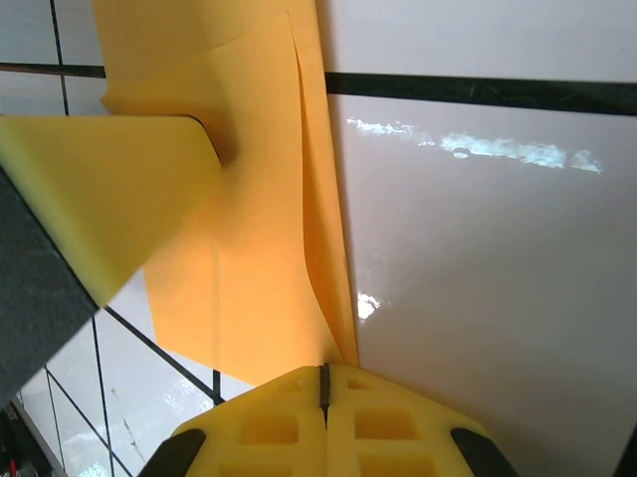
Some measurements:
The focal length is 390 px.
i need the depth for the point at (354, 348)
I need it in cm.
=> 8.7 cm
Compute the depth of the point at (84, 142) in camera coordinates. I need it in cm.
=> 6.8 cm
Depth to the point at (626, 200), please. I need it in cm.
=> 5.2 cm
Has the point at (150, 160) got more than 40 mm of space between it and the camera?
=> Yep
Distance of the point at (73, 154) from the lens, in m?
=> 0.066 m
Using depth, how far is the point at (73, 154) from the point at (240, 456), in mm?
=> 56 mm
